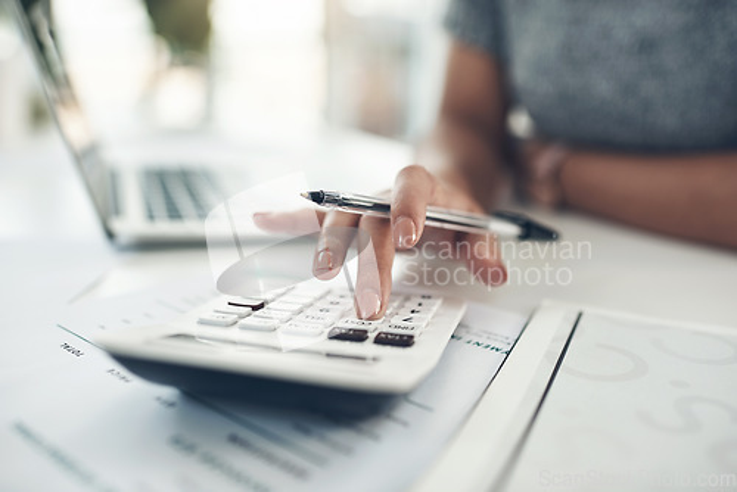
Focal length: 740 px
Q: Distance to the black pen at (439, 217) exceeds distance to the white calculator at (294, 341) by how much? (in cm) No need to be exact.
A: About 8 cm.
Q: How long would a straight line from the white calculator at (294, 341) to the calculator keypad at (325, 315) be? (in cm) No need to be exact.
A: About 4 cm.
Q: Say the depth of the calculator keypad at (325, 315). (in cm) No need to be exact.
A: About 38 cm.
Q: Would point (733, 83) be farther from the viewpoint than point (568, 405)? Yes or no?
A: Yes.
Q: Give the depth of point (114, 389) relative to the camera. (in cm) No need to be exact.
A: About 35 cm.
